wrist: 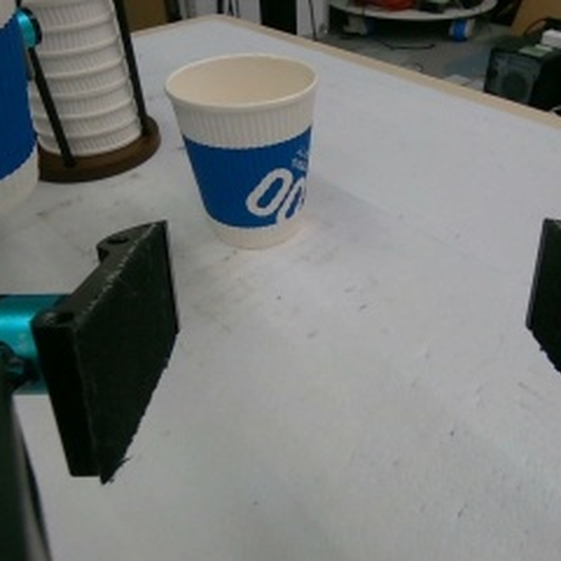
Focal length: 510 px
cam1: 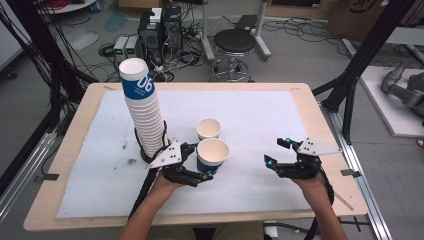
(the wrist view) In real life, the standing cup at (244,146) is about 109 mm long.
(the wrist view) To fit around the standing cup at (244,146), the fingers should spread 66 mm.
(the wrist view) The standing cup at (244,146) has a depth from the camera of 253 mm.
